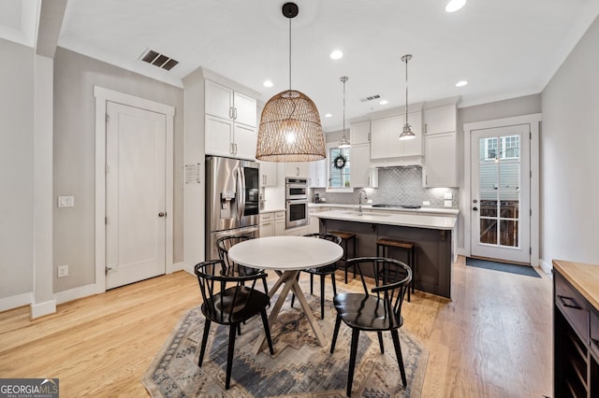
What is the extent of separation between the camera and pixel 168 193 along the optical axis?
3539mm

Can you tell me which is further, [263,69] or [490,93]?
[490,93]

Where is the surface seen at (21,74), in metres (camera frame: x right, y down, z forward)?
(-2.92, -1.31, 2.51)

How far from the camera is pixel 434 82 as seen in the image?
366 centimetres

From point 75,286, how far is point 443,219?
15.2 feet

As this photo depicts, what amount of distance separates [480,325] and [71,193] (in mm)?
4501

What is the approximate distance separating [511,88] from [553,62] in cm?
85

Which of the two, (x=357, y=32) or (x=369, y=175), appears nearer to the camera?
(x=357, y=32)

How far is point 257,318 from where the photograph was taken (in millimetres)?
2336

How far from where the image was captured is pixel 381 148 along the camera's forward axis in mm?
4977

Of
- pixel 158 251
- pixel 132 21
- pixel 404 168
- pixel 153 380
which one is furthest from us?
pixel 404 168

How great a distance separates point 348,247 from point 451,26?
282cm

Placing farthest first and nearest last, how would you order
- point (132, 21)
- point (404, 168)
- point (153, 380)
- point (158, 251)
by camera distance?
point (404, 168)
point (158, 251)
point (132, 21)
point (153, 380)

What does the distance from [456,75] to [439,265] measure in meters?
2.69

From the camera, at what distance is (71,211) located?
2723mm

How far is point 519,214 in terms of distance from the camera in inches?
157

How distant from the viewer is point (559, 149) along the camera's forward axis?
3.07 meters

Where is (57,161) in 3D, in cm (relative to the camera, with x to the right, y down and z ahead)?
(-265, -42, 262)

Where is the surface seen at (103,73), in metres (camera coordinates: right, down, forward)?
(-2.39, -1.53, 2.91)

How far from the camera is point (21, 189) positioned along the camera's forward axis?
99.0 inches

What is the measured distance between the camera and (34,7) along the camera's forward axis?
213cm

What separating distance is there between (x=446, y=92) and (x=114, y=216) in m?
5.31

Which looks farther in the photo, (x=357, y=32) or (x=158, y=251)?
(x=158, y=251)
